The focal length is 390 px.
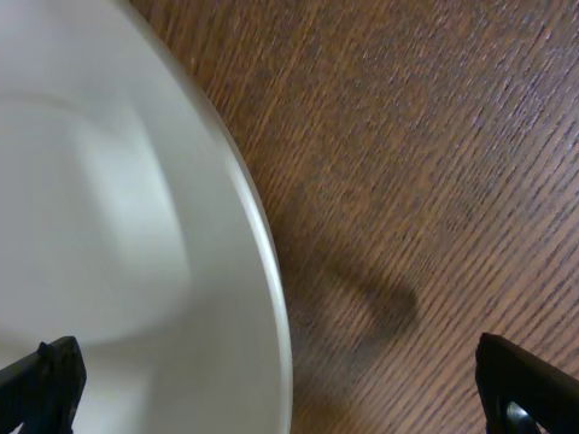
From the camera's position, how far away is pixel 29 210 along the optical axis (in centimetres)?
13.6

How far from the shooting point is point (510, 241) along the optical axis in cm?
10.7

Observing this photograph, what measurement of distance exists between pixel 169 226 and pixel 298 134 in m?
0.050

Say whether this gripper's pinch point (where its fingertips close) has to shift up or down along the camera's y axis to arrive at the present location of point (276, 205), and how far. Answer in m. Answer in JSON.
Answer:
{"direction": "up", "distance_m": 0.038}

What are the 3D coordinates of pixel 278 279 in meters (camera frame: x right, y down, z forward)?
(-0.004, 0.019, 0.117)

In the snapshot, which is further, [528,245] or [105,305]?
[105,305]

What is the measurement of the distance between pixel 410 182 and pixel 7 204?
0.139 meters

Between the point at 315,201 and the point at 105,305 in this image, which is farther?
the point at 105,305

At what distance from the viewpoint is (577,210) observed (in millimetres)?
102

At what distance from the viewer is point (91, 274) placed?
0.451 ft

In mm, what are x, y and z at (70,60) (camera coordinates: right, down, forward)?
(-65, -47, 113)

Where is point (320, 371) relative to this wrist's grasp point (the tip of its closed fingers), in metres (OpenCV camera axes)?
(0.015, 0.016, 0.033)

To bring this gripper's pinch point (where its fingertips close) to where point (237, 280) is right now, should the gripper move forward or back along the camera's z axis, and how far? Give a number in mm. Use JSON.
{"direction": "forward", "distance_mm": 26}

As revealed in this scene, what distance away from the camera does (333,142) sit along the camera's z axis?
109 mm

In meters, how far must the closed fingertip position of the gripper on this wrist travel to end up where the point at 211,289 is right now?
0.038

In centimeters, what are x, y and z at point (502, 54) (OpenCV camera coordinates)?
(5.2, -4.0, 9.7)

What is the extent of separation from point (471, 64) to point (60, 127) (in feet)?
0.400

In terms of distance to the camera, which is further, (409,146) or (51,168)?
(51,168)

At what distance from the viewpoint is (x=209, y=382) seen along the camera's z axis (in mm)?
135

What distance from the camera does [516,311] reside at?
111mm

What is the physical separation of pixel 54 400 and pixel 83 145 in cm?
7.7

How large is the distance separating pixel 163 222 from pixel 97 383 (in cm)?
7.6

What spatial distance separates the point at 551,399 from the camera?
0.227 feet

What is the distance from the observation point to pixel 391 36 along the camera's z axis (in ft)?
0.328

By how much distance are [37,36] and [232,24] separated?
5.9 centimetres
